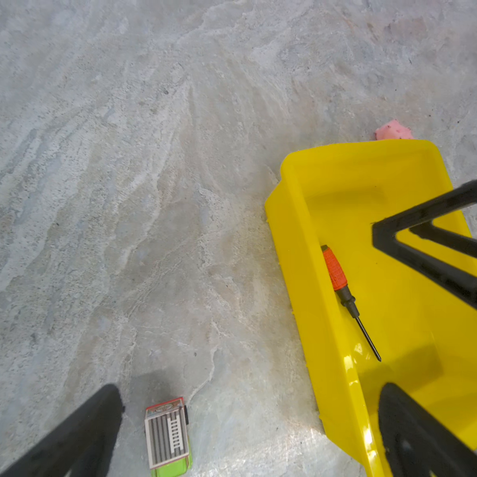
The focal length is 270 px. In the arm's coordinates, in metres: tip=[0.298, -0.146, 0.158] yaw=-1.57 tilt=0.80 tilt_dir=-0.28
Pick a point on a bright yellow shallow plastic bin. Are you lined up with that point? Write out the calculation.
Bright yellow shallow plastic bin: at (448, 355)
Going straight down, the gripper lands at: (200, 357)
Gap right in the image ≈ 0.262 m
Gap up in the image ≈ -0.004 m
Image right, in the arm's axes = (cos(yaw), sin(yaw)) = (cos(-1.57), sin(-1.57)) = (0.001, -1.000)
Image up, in the arm's axes = (-sin(yaw), cos(yaw)) = (1.000, 0.001)
Move = gap right · image right + gap up · image up = 0.262 · (0.001, -1.000) + (-0.004) · (1.000, 0.001) = (-0.004, -0.262) m
Goal = tip + move = (0.298, -0.146) + (-0.004, -0.262) = (0.294, -0.408) m
Length of the move = √((-0.004)² + (-0.262)²) = 0.262 m
Lined up (within 0.02 m)? 0.262 ≥ 0.02, so no
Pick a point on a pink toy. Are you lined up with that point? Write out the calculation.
Pink toy: at (392, 130)
Going straight down, the gripper lands at: (200, 357)
Gap right in the image ≈ 0.221 m
Gap up in the image ≈ 0.243 m
Image right, in the arm's axes = (cos(yaw), sin(yaw)) = (cos(-1.57), sin(-1.57)) = (0.001, -1.000)
Image up, in the arm's axes = (-sin(yaw), cos(yaw)) = (1.000, 0.001)
Move = gap right · image right + gap up · image up = 0.221 · (0.001, -1.000) + 0.243 · (1.000, 0.001) = (0.243, -0.221) m
Goal = tip + move = (0.298, -0.146) + (0.243, -0.221) = (0.541, -0.367) m
Length of the move = √(0.243² + (-0.221)²) = 0.328 m
Lined up (within 0.02 m)? 0.328 ≥ 0.02, so no
